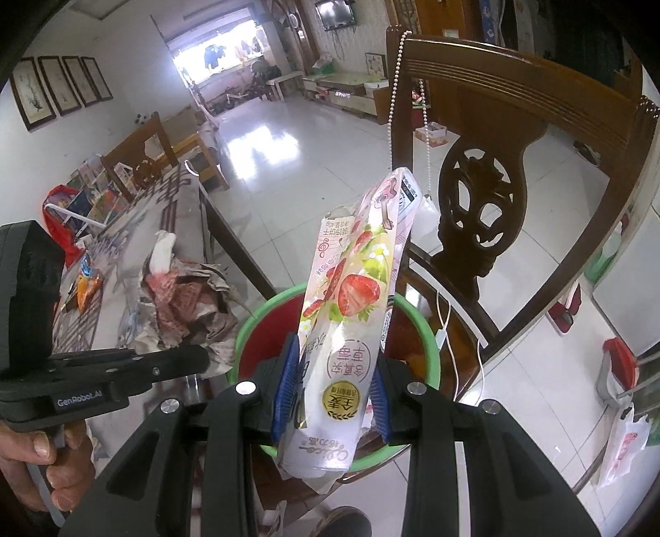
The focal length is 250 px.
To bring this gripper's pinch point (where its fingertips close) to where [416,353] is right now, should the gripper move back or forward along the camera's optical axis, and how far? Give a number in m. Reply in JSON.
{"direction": "forward", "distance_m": 0.163}

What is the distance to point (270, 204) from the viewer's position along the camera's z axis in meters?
1.674

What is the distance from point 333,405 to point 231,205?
6.490 feet

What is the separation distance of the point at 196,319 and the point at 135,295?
1.025 ft

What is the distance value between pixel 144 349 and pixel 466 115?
444 mm

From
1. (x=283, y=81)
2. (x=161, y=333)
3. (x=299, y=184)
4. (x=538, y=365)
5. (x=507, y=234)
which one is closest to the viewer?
(x=161, y=333)

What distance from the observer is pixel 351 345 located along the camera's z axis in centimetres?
9.3

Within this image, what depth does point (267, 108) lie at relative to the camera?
3527 mm

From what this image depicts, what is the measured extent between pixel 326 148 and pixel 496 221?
78.57 inches

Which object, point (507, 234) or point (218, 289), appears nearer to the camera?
point (218, 289)

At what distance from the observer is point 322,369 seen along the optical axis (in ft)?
0.294

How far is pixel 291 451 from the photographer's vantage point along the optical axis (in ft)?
0.265

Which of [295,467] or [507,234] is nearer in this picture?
[295,467]

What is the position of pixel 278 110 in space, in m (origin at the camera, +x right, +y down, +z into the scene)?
(-0.797, -2.573, 3.224)

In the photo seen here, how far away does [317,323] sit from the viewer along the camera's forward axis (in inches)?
4.17

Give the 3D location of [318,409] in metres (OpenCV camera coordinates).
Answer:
(-0.004, 0.049, 0.086)

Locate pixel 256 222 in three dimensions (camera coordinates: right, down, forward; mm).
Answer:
(-482, -363, 1587)

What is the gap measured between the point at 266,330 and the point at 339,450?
0.275 meters

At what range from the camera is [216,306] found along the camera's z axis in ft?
0.430

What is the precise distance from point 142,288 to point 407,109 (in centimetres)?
45.7

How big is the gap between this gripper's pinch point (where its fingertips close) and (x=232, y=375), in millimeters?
194

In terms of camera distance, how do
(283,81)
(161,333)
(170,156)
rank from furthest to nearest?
(283,81), (170,156), (161,333)

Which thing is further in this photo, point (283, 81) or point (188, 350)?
point (283, 81)

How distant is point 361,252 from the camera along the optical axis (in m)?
0.111

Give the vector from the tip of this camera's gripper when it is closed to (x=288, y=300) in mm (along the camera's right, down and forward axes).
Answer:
(-59, -6, 217)

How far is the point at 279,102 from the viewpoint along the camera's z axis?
3582mm

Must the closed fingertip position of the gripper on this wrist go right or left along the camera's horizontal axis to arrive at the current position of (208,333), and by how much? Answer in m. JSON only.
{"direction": "left", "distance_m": 0.074}
